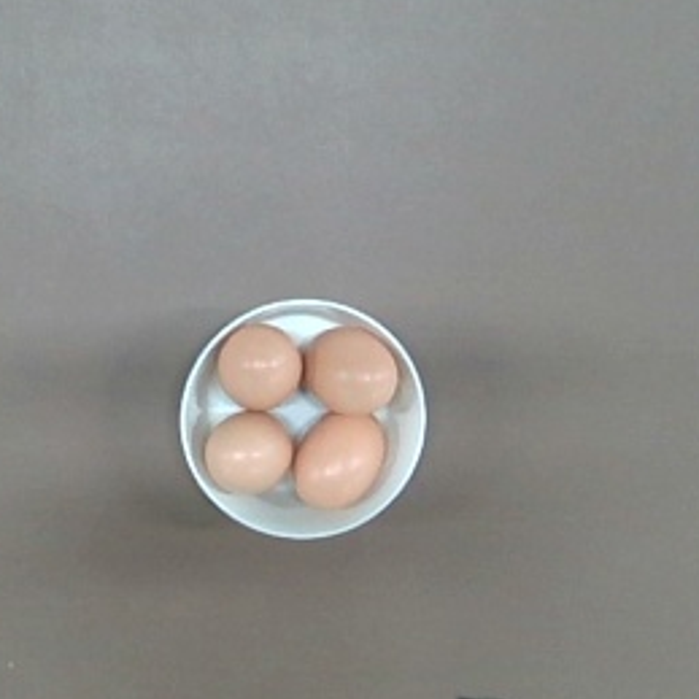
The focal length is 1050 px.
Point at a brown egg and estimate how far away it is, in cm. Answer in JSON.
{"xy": [341, 457], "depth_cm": 50.7}
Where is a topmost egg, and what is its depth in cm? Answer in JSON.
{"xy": [257, 357], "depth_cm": 50.1}
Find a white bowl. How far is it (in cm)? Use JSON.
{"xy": [282, 514], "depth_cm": 52.7}
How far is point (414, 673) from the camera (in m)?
0.580
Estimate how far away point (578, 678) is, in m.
0.581
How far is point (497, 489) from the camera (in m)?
0.565
